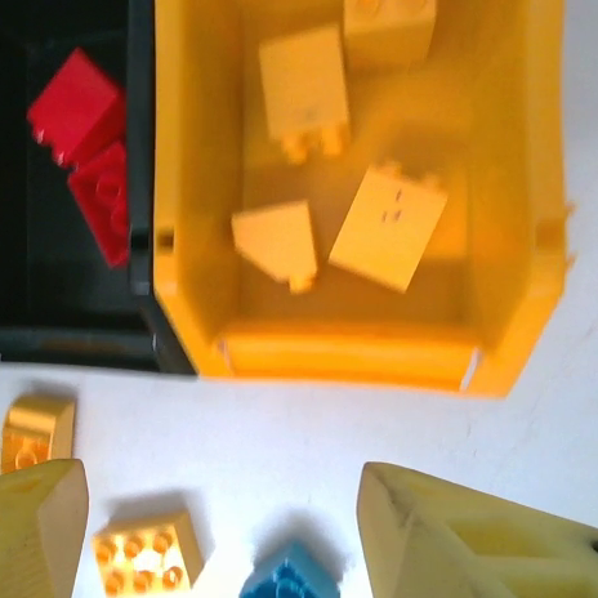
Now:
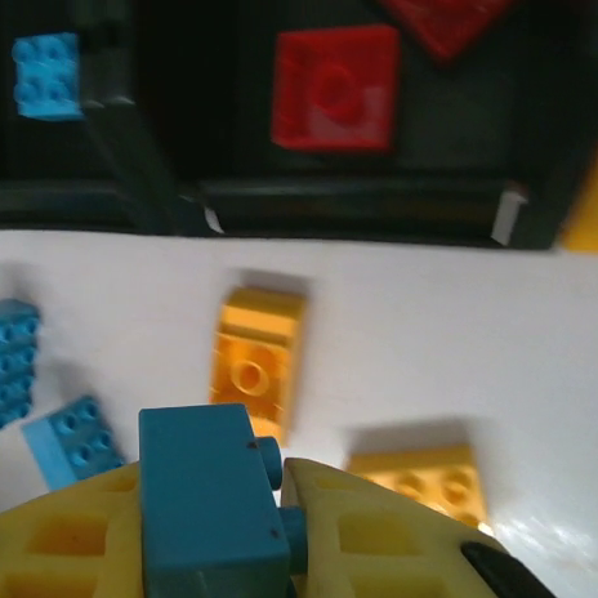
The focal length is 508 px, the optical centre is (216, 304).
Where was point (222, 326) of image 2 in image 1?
[6, 425]
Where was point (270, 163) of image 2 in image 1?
[47, 305]
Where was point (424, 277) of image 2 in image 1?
[149, 388]
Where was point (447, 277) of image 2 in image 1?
[162, 388]
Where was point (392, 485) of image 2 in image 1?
[125, 543]
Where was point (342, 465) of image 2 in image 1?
[105, 530]
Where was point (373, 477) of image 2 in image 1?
[115, 537]
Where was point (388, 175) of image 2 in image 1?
[86, 329]
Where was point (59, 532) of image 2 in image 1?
on the gripper
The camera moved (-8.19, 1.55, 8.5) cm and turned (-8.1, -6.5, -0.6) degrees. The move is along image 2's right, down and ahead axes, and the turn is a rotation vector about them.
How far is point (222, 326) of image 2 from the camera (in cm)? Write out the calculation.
In image 1: (6, 425)
Lens distortion: small
Corrected for the turn = (6, 425) rotated by (8.1, 6.5, 0.6) degrees = (74, 346)
Shift in x = 74 − 222 = -148 px
Pixels from centre = 74 − 216 = -142 px
Depth = (focal length × move right − pixels from centre × move ahead) / shift = (508 × (-8.19) − (-142) × 8.5) / (-148) = (-4160.52 − (-1207)) / (-148) = -2953.52 / (-148) = 20.0 cm
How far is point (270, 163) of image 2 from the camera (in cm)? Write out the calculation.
In image 1: (47, 305)
Lens distortion: small
Corrected for the turn = (47, 305) rotated by (8.1, 6.5, 0.6) degrees = (108, 232)
Shift in x = 108 − 270 = -162 px
Pixels from centre = 108 − 216 = -108 px
Depth = (focal length × move right − pixels from centre × move ahead) / shift = (508 × (-8.19) − (-108) × 8.5) / (-162) = (-4160.52 − (-918)) / (-162) = -3242.52 / (-162) = 20.0 cm
